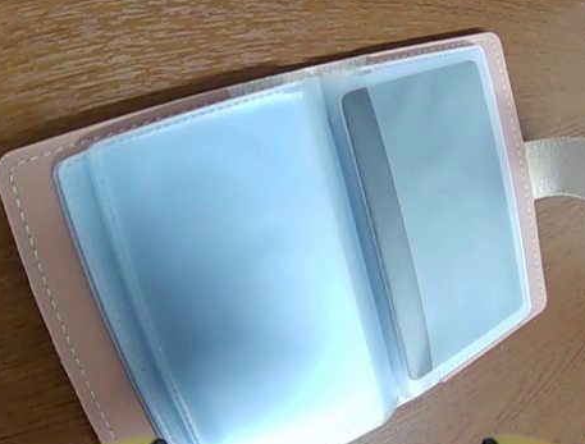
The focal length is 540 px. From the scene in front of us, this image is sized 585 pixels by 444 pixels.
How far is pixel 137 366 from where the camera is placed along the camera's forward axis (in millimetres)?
115

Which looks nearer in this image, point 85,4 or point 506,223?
point 85,4

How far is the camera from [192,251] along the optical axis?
0.382ft

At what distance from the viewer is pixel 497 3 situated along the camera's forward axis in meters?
0.169

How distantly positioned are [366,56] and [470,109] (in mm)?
36

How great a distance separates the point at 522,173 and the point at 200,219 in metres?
0.113

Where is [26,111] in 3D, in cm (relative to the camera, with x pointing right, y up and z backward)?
(-6.0, 2.3, -10.7)

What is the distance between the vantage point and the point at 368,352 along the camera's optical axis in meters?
0.140

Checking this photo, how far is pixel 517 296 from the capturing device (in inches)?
6.66

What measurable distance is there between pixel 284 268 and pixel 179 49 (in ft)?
0.188

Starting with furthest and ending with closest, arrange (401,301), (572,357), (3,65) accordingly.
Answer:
(572,357) → (401,301) → (3,65)

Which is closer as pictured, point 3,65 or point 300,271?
point 3,65

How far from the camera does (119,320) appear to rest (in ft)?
0.370

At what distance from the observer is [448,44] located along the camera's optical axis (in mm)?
155

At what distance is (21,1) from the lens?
4.06 inches

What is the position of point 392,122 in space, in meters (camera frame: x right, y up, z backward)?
(0.026, 0.026, -0.138)

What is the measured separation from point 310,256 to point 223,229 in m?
0.023

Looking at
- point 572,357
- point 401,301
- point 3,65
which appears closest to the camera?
point 3,65

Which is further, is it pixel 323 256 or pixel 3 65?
pixel 323 256

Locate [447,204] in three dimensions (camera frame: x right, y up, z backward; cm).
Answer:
(4.4, 0.5, -14.9)

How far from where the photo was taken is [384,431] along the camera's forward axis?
0.524 ft

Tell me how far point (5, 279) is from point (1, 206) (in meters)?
0.016

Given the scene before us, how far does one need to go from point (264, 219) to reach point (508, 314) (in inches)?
3.75
